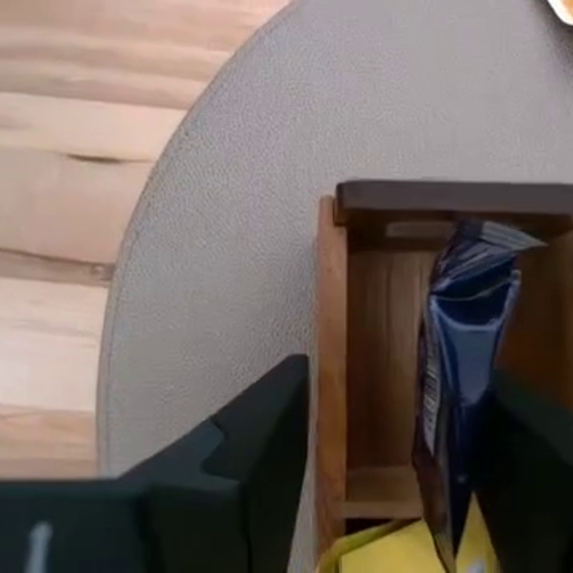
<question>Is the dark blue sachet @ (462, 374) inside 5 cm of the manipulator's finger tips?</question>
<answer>yes</answer>
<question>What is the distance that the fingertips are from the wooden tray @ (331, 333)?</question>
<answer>The wooden tray @ (331, 333) sits 27 mm from the gripper's fingertips.</answer>
